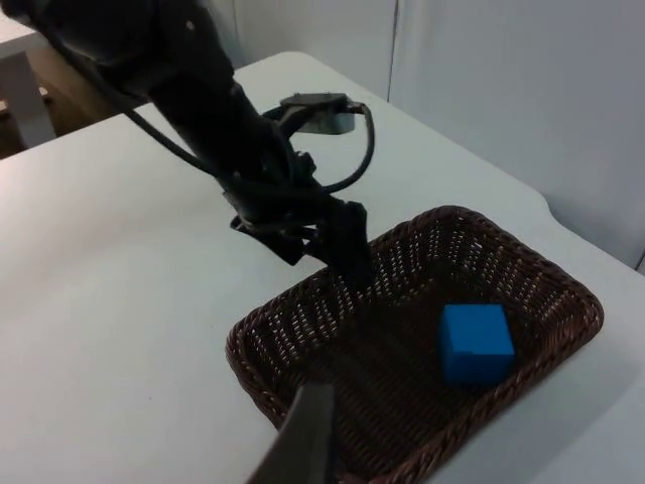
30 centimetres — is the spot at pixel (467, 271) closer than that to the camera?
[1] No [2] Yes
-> 1
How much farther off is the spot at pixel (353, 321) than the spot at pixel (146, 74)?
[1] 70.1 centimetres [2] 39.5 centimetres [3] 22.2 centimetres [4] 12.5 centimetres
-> 3
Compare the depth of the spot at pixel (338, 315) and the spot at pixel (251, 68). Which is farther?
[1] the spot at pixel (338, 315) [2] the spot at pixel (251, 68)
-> 2
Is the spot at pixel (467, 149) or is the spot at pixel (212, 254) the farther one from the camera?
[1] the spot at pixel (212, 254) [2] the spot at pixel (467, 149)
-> 2
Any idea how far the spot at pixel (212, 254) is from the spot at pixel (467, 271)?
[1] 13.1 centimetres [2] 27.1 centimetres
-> 2
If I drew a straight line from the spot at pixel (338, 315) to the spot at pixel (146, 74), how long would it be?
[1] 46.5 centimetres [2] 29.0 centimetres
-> 2
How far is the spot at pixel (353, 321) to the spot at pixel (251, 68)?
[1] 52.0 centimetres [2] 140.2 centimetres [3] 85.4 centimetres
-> 1
